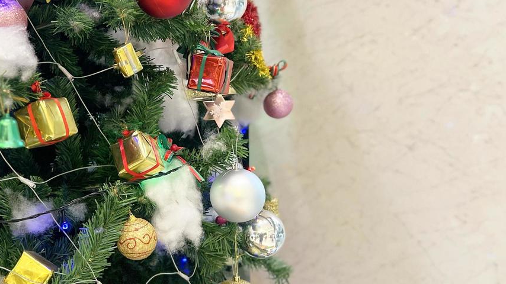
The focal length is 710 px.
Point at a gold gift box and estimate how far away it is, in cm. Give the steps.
Location: (46, 122)
Endpoints: (18, 129), (73, 115)
Span in the image = sqrt((73 - 18)^2 + (129 - 115)^2) = 57 px
Physical span: about 5.6 cm
Depth = focal length * physical span / span in the image = 710 * 5.6 / 57 = 69.8 cm
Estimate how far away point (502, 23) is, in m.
1.002
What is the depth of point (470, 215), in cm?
103.7
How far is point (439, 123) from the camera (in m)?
1.048
